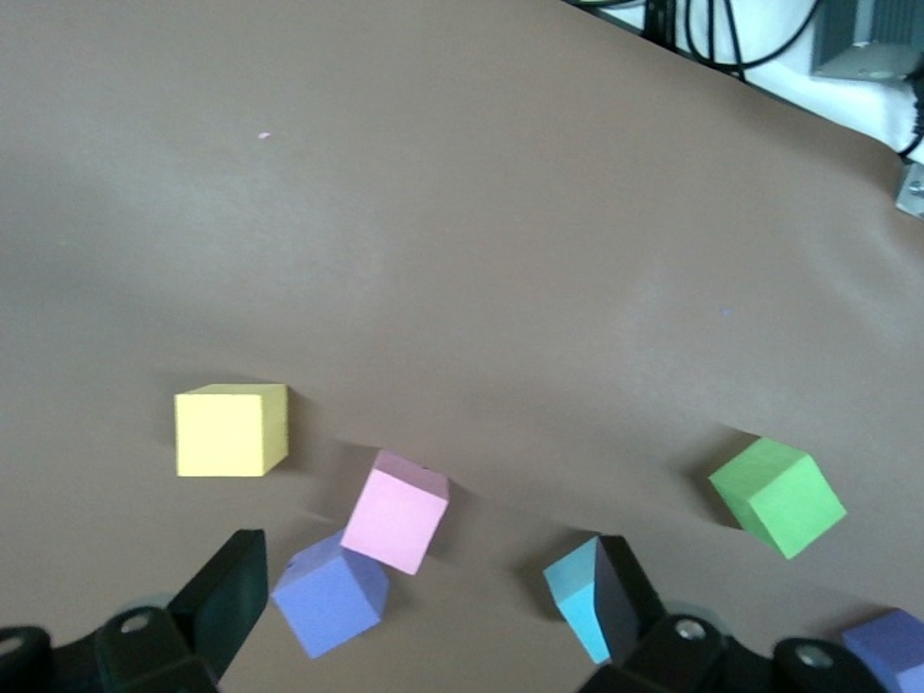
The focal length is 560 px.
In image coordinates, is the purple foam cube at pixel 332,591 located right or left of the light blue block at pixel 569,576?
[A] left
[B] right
A
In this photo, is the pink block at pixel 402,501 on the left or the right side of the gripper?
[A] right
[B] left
B
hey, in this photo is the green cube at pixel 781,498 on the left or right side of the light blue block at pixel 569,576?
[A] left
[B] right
B
